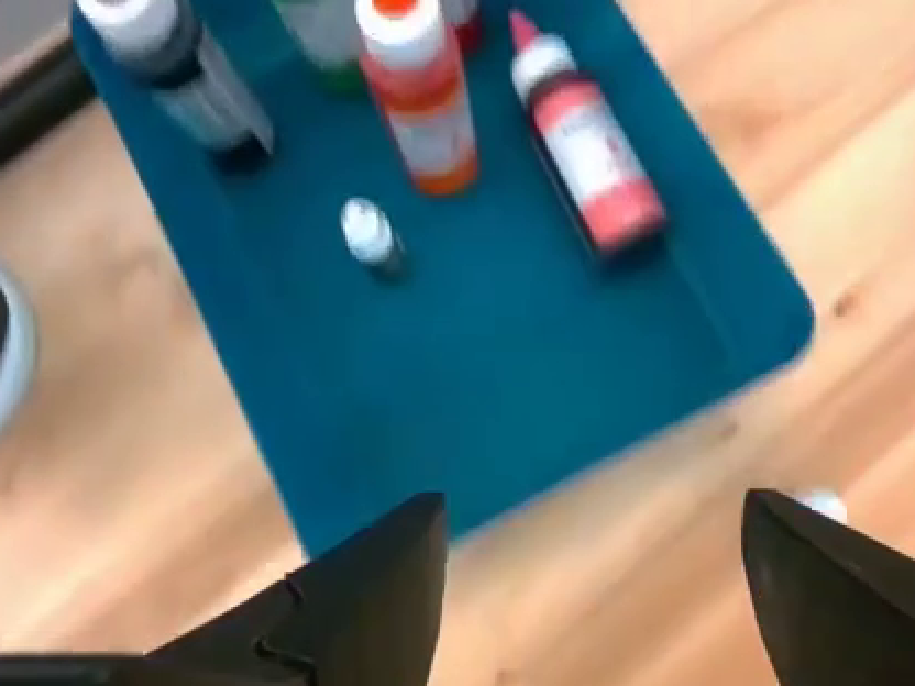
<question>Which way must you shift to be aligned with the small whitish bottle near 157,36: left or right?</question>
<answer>left</answer>
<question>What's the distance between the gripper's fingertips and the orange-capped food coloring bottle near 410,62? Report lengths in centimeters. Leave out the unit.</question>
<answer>18.9</answer>
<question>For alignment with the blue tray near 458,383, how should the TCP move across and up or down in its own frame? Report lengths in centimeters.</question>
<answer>4.4 to the left / 4.1 down</answer>
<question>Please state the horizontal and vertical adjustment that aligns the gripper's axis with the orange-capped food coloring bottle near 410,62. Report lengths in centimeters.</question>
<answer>5.2 to the left / 8.1 up</answer>
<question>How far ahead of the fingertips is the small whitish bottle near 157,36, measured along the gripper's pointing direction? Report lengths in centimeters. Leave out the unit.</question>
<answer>17.5</answer>
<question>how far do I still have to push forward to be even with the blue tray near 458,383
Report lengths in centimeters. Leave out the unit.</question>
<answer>19.3</answer>
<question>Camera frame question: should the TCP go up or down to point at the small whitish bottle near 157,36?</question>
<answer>up</answer>
